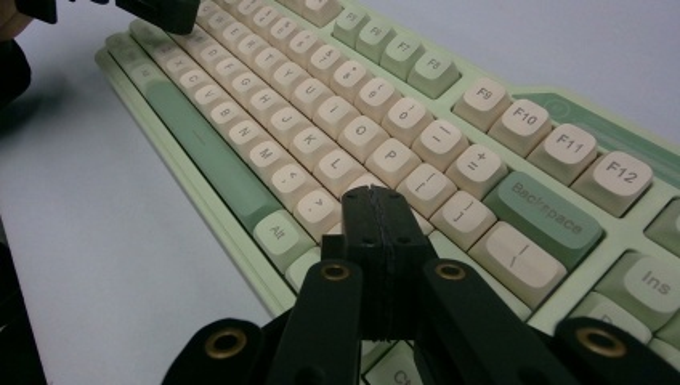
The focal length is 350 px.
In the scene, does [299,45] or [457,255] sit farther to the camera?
[299,45]

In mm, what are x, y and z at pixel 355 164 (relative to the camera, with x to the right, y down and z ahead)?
(7, -12, 149)

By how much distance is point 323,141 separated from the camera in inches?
6.19

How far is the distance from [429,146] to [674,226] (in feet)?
0.27

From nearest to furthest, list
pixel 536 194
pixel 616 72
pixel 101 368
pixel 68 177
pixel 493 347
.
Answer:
pixel 493 347 → pixel 536 194 → pixel 101 368 → pixel 616 72 → pixel 68 177

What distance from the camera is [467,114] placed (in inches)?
5.89

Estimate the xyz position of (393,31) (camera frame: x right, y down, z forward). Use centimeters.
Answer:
(2.7, -8.1, 17.5)

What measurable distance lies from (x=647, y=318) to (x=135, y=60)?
0.902 ft

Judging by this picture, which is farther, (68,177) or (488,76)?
(68,177)

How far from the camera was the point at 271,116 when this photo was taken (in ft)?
0.57

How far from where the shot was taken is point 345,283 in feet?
0.22

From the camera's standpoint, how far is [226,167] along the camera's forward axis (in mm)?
161

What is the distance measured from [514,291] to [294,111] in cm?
12.1

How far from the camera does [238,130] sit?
6.67 inches

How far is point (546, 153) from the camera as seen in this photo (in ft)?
0.43

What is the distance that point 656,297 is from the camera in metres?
0.10

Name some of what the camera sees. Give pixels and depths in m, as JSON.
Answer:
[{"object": "keyboard", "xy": [337, 97], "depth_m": 0.167}]

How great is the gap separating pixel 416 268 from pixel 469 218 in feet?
0.20
